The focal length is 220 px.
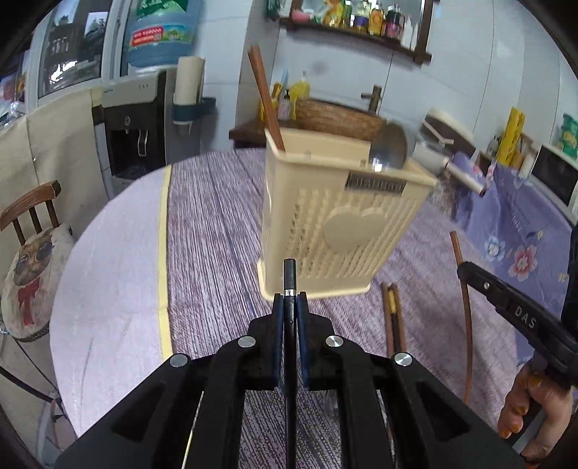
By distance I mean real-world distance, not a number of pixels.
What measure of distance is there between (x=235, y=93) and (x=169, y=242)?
0.713m

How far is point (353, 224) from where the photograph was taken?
169 mm

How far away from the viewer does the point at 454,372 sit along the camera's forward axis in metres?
0.173

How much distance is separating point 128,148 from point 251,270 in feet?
2.566

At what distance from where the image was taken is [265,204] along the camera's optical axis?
0.607 feet

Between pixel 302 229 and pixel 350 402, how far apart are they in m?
0.130

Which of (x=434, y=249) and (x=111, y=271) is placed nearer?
(x=111, y=271)

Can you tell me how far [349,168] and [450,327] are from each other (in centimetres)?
25.5

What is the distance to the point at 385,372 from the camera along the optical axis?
0.066 metres

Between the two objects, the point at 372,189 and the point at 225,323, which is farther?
the point at 225,323

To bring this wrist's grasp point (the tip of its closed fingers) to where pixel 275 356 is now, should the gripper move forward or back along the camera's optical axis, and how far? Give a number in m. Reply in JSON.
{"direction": "back", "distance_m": 0.057}

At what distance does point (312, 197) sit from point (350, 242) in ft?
0.198

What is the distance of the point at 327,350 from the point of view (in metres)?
0.074

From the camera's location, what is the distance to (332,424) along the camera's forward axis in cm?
13.6

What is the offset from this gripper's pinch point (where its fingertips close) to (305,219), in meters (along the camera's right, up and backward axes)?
(0.011, 0.051, -0.029)

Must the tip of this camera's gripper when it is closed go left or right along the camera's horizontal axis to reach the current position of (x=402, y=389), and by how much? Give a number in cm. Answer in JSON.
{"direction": "right", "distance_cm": 3.5}

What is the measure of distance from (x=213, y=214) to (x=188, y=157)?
0.633 m

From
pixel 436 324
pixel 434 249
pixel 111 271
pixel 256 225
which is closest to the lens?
pixel 111 271

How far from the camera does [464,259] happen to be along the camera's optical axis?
0.343 m

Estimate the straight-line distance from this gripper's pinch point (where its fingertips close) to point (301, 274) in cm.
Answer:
7.5

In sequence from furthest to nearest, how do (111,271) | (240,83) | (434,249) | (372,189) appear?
(240,83) → (434,249) → (111,271) → (372,189)

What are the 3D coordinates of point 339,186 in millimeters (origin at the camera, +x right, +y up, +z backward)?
(33, 38, -143)

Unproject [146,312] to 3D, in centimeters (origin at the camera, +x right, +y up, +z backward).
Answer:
(-14.6, -7.2, -18.3)

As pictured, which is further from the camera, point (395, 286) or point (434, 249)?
point (434, 249)

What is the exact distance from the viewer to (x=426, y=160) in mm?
642

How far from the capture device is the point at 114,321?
0.538ft

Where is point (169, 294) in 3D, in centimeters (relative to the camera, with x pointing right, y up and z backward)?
(-12.7, -5.5, -20.6)
